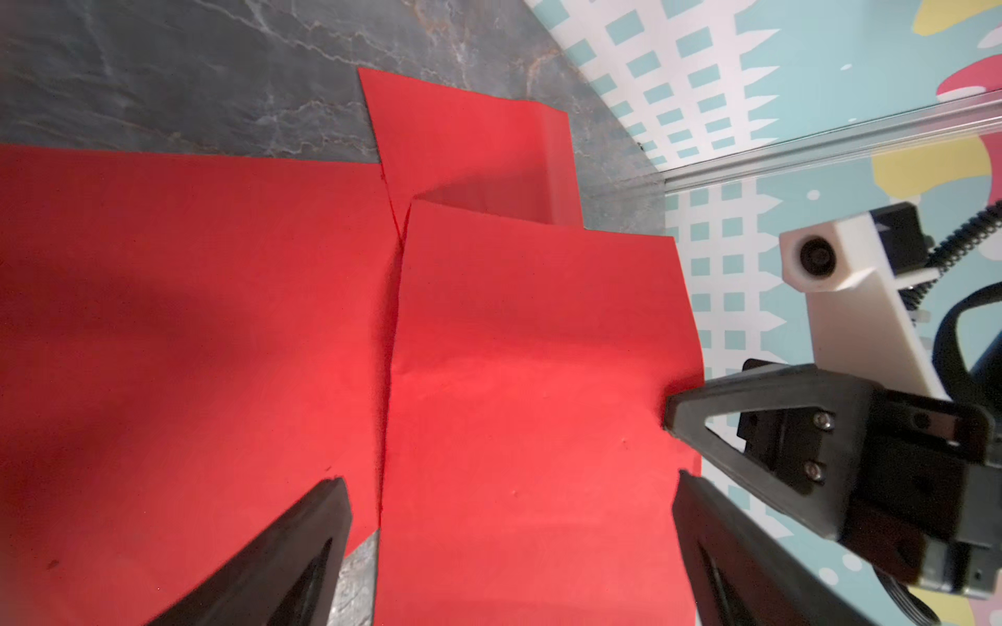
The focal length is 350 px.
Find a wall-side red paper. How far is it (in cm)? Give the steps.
Pixel: (548, 342)
Endpoints: (389, 412), (660, 425)
Apparent span = √((660 − 389)² + (425 − 412)²) = 271 px
True span ≈ 12.8 cm
Depth = focal length × true span / apparent span = 350 × 12.8 / 271 = 16.5 cm
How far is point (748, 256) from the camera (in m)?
0.583
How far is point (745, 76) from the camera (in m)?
0.401
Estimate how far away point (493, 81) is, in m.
0.232
